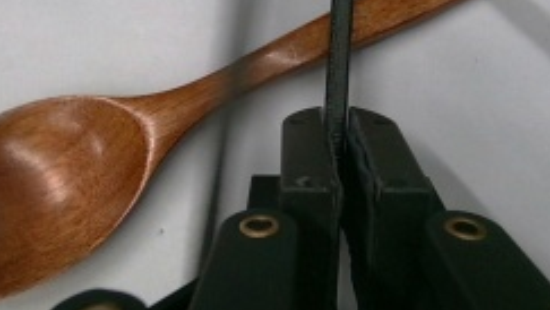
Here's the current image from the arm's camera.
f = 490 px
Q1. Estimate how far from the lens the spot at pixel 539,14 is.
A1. 4.8 inches

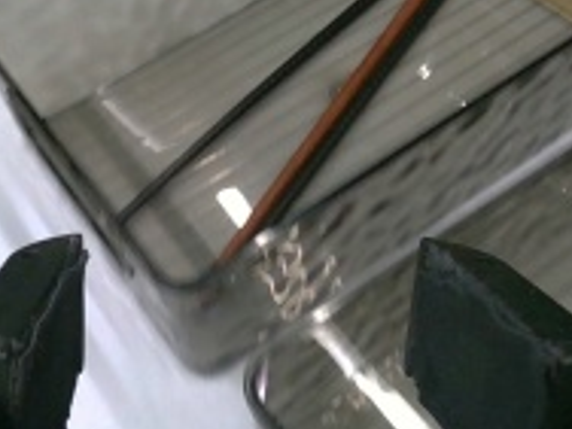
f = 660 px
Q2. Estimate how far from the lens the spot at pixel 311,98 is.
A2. 12.2 inches

